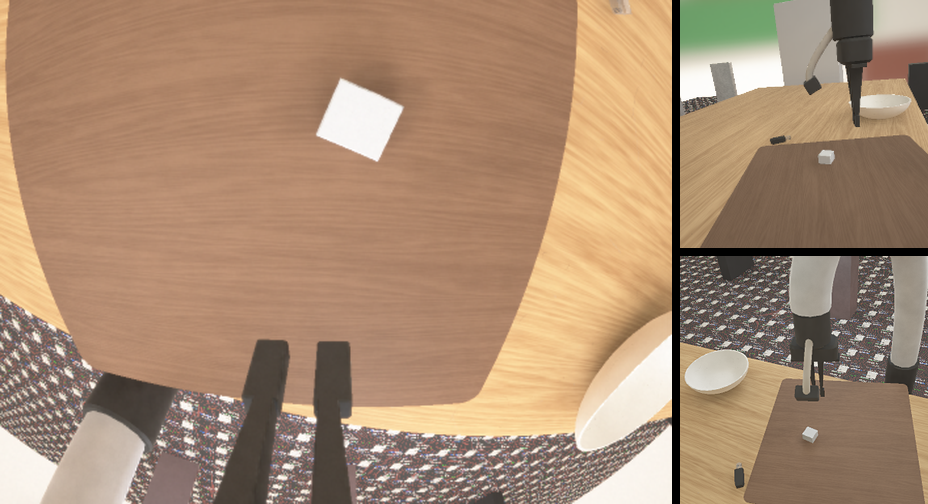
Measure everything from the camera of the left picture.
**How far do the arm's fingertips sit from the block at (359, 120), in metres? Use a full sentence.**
The distance from the fingertips to the block at (359, 120) is 0.088 metres.

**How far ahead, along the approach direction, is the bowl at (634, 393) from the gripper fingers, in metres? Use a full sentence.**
Along the gripper's pointing direction, the bowl at (634, 393) lies ahead of the fingertips by 0.061 metres.

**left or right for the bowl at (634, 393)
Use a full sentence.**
Relative to my fingers, the bowl at (634, 393) is on my right.

